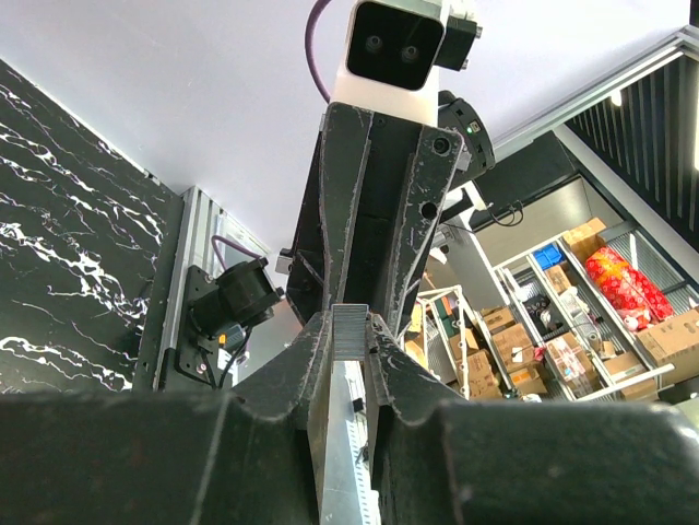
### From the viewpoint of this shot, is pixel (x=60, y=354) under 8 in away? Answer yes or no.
no

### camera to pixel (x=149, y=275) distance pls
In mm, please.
612 mm

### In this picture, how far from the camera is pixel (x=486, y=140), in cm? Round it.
29 cm

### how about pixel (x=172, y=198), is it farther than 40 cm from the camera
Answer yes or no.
yes

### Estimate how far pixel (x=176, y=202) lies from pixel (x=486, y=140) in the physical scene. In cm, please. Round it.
63 cm

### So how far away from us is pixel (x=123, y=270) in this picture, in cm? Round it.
57 cm

